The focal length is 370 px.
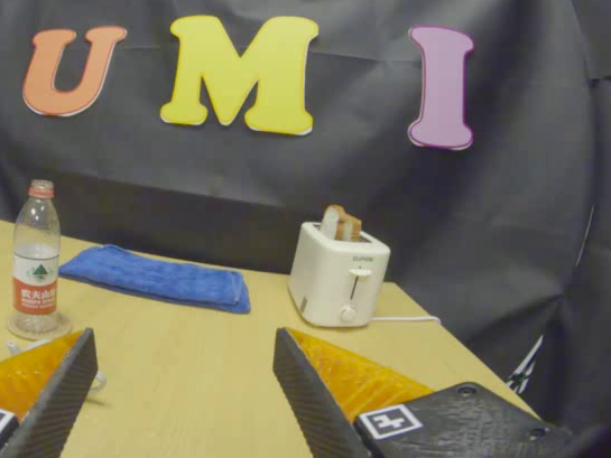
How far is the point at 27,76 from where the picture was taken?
28.03 inches

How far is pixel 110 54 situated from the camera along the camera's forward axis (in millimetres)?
742

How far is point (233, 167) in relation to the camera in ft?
2.651

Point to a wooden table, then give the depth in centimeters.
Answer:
(187, 426), 32.8 centimeters

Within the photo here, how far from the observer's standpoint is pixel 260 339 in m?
0.564

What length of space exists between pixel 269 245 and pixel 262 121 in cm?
31.9

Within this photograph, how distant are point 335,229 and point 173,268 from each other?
13.69 inches

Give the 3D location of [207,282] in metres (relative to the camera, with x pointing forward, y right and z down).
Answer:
(0.709, -0.187, 0.122)

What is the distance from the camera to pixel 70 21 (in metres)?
0.704

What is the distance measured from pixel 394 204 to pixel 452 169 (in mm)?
161

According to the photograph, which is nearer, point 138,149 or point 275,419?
point 275,419

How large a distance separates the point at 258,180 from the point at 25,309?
567 millimetres

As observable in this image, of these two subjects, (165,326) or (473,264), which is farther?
(473,264)

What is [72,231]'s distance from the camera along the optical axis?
837mm

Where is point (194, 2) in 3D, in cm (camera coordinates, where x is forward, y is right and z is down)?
(72.9, -22.7, -63.5)

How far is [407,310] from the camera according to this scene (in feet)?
2.452

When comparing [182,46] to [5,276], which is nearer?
[5,276]

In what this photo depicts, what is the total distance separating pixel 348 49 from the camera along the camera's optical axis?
739 mm
